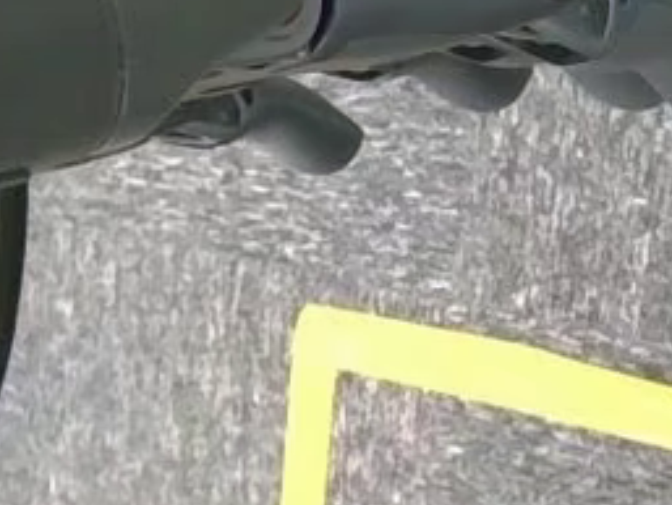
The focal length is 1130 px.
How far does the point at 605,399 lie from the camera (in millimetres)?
347

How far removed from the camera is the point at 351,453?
0.42m

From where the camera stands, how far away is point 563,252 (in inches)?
13.91

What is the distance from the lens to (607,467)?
1.143ft

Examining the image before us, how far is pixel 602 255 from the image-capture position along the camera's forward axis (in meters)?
0.34

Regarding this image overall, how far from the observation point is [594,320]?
348mm

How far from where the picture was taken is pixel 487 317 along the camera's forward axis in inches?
14.75

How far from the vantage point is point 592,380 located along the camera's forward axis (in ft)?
1.15
